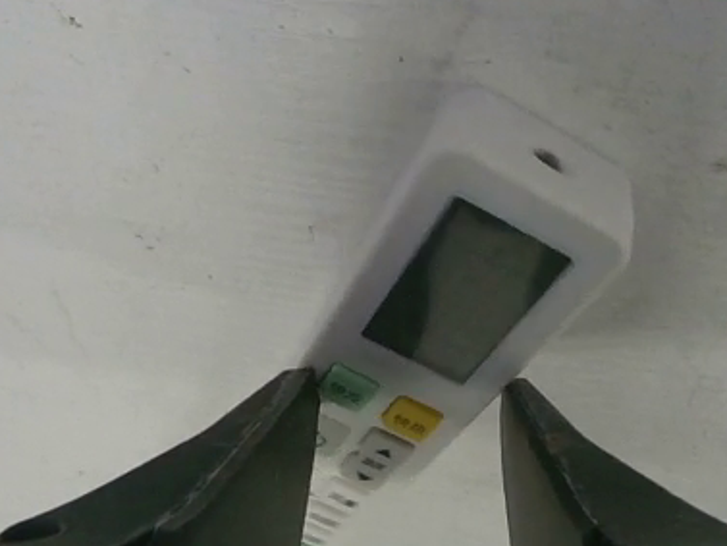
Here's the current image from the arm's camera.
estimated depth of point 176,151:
0.145 metres
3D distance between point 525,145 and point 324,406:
0.066 metres
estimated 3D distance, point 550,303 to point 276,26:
0.062 metres
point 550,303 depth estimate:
0.117 metres
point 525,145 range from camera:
0.113 metres
